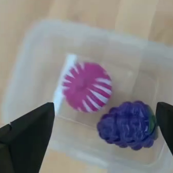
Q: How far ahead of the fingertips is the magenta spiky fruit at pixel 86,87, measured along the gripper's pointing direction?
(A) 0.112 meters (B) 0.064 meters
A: B
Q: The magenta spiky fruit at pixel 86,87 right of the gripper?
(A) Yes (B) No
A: B
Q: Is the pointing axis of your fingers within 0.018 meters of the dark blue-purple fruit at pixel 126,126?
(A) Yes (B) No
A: B
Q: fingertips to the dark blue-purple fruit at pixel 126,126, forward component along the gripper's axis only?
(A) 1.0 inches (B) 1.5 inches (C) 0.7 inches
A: B
